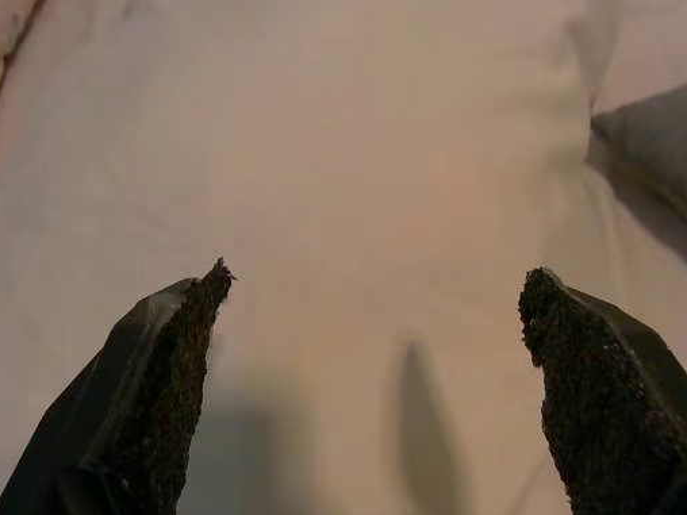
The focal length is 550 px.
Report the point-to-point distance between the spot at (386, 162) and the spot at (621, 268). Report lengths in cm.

21.0 centimeters

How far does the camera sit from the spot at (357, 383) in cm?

19.4 centimeters

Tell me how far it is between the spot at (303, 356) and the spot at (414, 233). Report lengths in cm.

6.6 centimeters

